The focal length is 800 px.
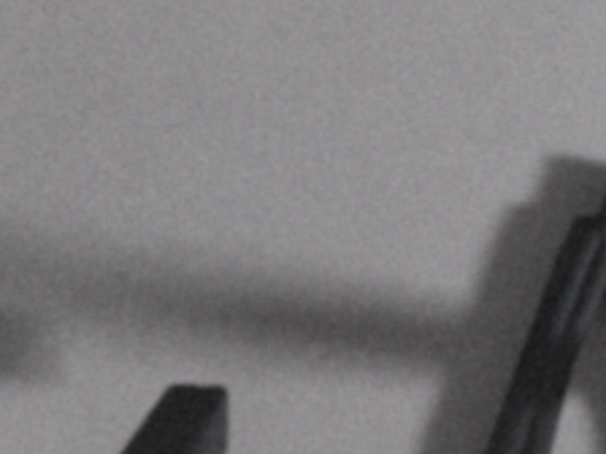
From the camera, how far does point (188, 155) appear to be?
0.138 meters

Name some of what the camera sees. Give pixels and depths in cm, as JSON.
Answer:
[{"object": "tray", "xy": [407, 93], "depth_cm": 13.0}]

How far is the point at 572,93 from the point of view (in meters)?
0.125

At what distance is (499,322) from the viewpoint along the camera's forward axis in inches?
5.39

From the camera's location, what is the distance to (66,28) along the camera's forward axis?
0.136 meters
